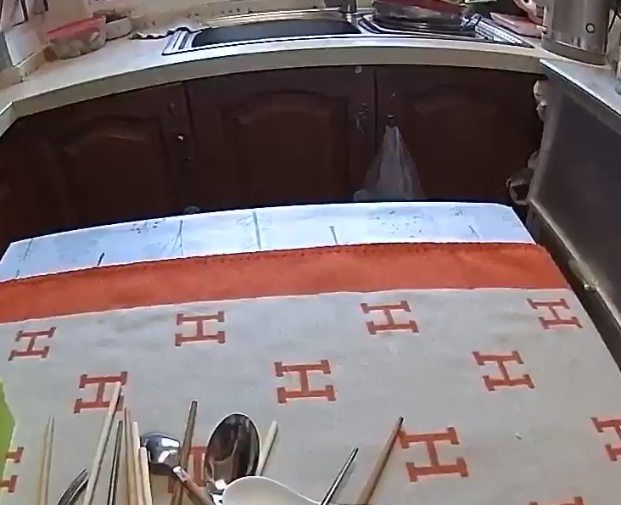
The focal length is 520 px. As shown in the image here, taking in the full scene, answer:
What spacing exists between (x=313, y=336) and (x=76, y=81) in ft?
2.553

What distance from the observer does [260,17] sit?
1.342 meters

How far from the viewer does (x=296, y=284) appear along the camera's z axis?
52.3 centimetres

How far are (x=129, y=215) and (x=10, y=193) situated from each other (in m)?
0.274

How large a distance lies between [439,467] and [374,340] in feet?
0.449

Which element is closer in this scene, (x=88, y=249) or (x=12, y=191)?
(x=88, y=249)

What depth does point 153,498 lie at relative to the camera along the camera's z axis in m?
0.328

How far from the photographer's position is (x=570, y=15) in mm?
974

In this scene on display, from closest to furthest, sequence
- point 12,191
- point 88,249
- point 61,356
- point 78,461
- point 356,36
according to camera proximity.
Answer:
point 78,461
point 61,356
point 88,249
point 12,191
point 356,36

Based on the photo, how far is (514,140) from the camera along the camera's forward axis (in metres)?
1.107

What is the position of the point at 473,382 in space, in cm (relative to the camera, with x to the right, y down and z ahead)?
(14.1, 10.3, 41.7)

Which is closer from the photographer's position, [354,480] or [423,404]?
[354,480]

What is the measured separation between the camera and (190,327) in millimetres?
476

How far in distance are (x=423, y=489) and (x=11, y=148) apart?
96.6 cm

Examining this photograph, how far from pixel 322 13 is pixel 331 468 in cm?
128.7

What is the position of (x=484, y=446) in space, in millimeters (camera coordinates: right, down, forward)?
(138, 140, 363)

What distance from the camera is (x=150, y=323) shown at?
48.2cm

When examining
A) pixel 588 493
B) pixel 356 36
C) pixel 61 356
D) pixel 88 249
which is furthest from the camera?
pixel 356 36

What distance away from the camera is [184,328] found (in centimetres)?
47.4

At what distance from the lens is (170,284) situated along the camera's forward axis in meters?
0.529

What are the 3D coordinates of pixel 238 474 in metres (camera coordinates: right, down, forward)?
(-0.048, 0.152, 0.331)

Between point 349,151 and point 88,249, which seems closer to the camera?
point 88,249

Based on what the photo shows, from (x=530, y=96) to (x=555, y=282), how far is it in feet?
2.218
